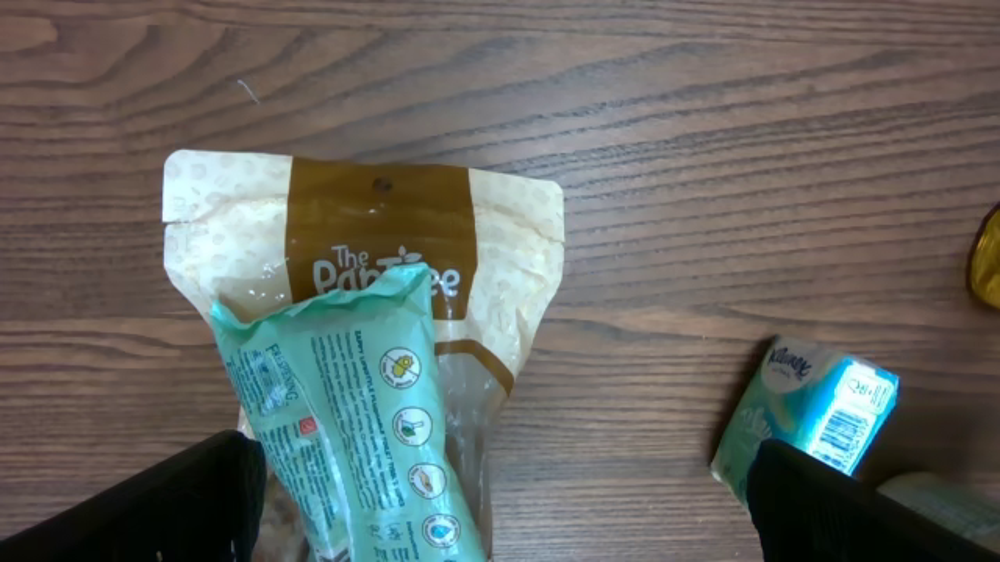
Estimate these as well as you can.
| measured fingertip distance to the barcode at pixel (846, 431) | 6.4 inches |
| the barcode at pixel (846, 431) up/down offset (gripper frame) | down 2.5 inches |
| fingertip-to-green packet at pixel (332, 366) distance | 3.2 inches |
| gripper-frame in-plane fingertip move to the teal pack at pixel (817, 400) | right 4.8 inches, down 2.1 inches |
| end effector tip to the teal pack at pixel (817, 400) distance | 6.2 inches |
